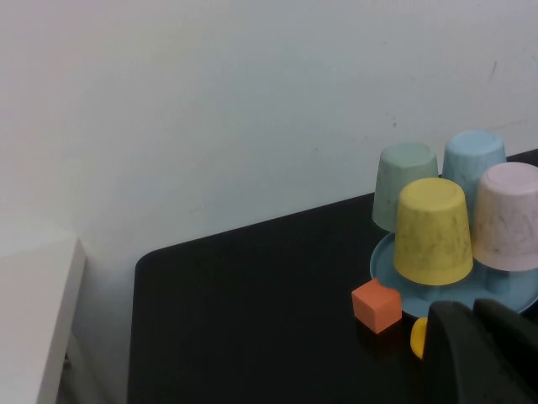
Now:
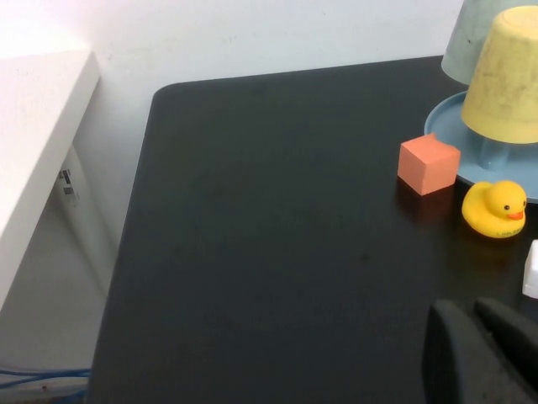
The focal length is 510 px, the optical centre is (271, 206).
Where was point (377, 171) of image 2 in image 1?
[338, 314]
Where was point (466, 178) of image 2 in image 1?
[409, 313]
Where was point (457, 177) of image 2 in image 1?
[402, 312]
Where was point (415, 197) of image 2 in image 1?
[373, 334]
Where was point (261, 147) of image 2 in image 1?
[236, 305]
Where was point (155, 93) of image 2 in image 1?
[136, 265]
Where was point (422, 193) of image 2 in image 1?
[377, 331]
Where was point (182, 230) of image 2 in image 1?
[180, 402]
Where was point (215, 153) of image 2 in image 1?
[198, 318]
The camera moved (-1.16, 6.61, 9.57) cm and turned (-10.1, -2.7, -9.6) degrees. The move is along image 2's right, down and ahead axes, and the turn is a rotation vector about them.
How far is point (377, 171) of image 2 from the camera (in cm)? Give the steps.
Match in image 1: (338, 314)
Lens distortion: small
With the camera's turn undone = (338, 314) rotated by (10.1, 2.7, 9.6) degrees = (349, 235)
Disparity in y = 235 - 171 = 64 px
Pixels from centre = 235 - 206 = 29 px
Depth = (focal length × move down - pixels from centre × move ahead) / disparity = (510 × 6.61 - 29 × 9.57) / 64 = (3371.1 - 277.53) / 64 = 3093.57 / 64 = 48.3 cm
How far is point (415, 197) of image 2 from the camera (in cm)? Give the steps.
Match in image 1: (373, 334)
Lens distortion: small
With the camera's turn undone = (373, 334) rotated by (10.1, 2.7, 9.6) degrees = (380, 259)
Disparity in y = 259 - 197 = 62 px
Pixels from centre = 259 - 206 = 53 px
Depth = (focal length × move down - pixels from centre × move ahead) / disparity = (510 × 6.61 - 53 × 9.57) / 62 = (3371.1 - 507.21) / 62 = 2863.89 / 62 = 46.2 cm
